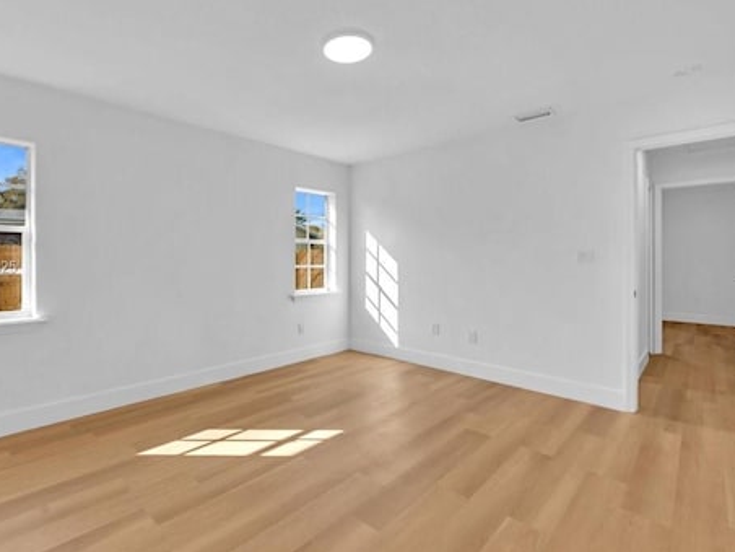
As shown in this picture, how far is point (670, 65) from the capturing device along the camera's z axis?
9.56ft

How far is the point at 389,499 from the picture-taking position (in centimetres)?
218

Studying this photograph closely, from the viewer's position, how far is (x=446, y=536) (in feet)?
6.24

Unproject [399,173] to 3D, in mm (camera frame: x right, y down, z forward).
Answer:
(360, -1279, 5049)

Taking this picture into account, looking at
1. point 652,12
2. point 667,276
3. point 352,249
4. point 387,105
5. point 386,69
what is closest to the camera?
point 652,12

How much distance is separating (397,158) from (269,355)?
9.36 ft

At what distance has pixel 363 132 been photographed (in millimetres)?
4158

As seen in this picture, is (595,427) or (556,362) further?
(556,362)

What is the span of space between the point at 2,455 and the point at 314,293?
10.8 ft

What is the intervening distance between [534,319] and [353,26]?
3.08 metres

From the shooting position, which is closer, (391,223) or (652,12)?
(652,12)

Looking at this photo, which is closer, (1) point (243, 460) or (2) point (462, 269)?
(1) point (243, 460)

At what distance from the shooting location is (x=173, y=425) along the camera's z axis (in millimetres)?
2980

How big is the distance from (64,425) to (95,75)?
2603mm

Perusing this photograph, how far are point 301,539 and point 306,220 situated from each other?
12.8 ft

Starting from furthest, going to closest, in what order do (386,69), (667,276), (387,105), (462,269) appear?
1. (667,276)
2. (462,269)
3. (387,105)
4. (386,69)

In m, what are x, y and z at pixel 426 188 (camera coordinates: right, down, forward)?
(0.66, -1.04, 4.81)

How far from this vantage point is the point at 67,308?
2.99 meters

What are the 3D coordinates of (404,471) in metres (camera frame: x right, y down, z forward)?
(0.20, 1.16, 2.47)

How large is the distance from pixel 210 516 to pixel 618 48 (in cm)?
355

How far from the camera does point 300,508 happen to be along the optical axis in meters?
2.05

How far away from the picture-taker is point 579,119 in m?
3.77

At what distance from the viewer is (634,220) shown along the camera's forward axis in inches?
140
